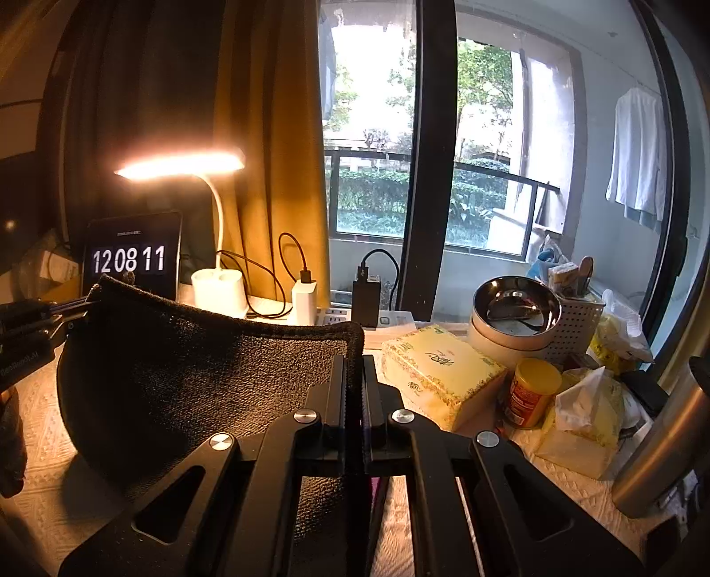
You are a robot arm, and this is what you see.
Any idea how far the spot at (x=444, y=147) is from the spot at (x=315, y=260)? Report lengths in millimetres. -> 304 mm.
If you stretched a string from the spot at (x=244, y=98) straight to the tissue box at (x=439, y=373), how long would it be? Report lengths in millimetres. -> 452 mm.
